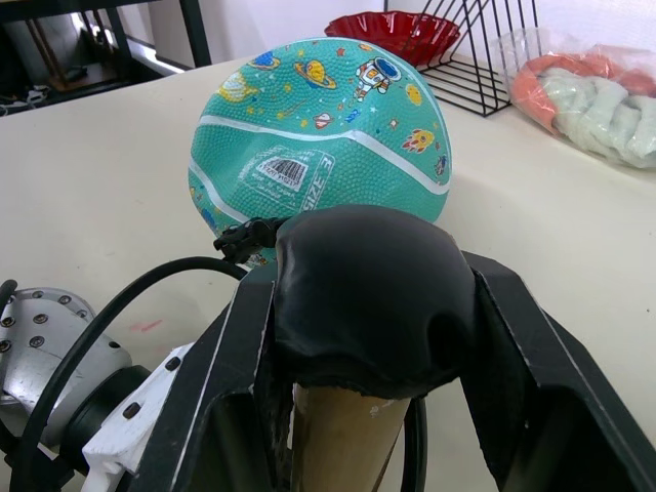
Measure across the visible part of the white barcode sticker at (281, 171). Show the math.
True size ≈ 1.4 cm
Endpoints: (276, 181), (288, 159)
Size in pixels = sqrt((288 - 276)^2 + (181 - 159)^2) = 25 px
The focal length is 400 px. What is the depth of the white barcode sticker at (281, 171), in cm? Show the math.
Depth = focal length * true size / size in pixels = 400 * 1.4 / 25 = 22.4 cm
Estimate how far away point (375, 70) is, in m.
0.223
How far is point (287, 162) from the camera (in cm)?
21.9
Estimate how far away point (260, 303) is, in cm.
6.8
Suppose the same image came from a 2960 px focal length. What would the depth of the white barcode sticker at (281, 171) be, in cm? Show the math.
Depth = focal length * true size / size in pixels = 2960 * 1.4 / 25 = 165.8 cm
